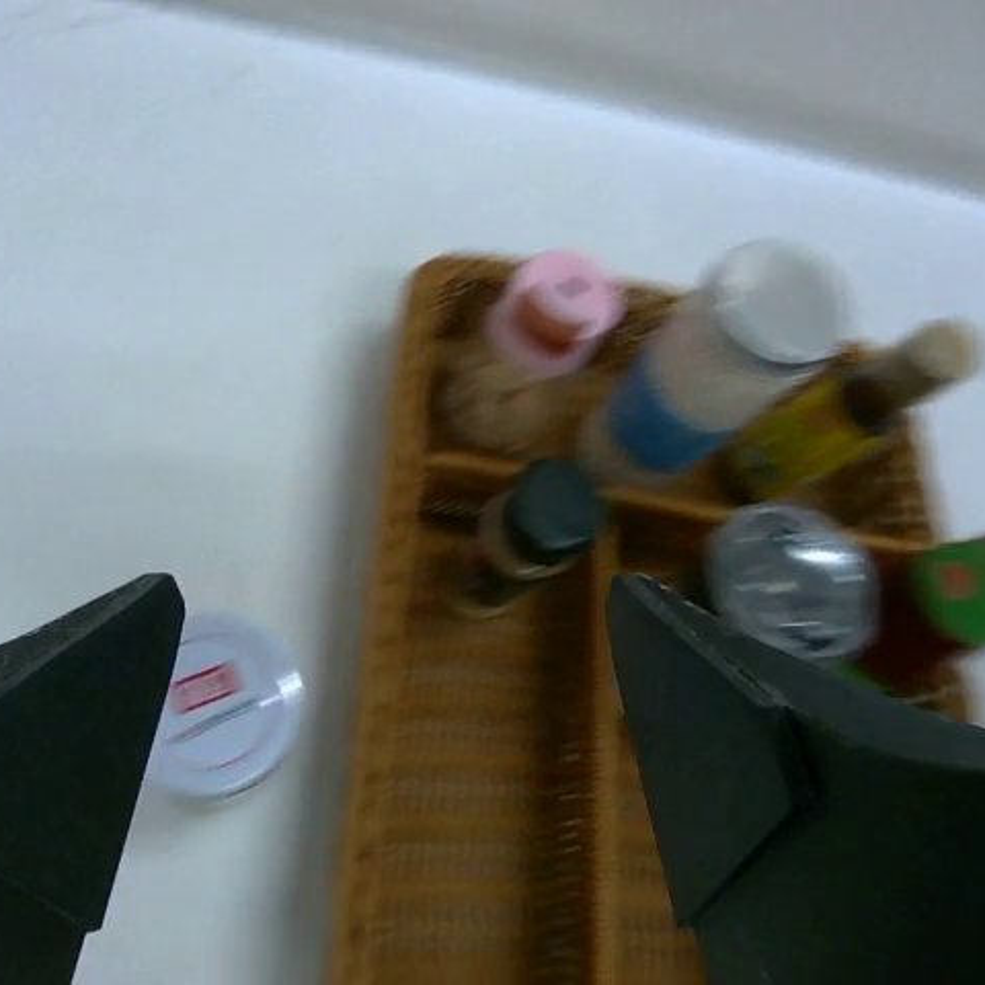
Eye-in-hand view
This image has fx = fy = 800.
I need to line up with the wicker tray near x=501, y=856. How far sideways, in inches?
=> Something like 1.7in to the right.
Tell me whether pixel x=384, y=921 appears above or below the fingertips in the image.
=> Pixel x=384, y=921 appears below the fingertips in the image.
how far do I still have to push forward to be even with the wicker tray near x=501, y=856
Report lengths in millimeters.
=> 22mm forward.
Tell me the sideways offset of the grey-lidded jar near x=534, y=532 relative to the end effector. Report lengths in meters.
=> My estimate is 0.049m to the right.
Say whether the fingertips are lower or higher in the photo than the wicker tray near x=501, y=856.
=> The fingertips are higher in the photo.
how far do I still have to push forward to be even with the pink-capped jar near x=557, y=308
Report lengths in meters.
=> About 0.199m.
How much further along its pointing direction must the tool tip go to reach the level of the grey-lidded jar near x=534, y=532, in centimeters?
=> Around 10.1cm to go.
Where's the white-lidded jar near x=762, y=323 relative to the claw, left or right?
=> I'd say right.
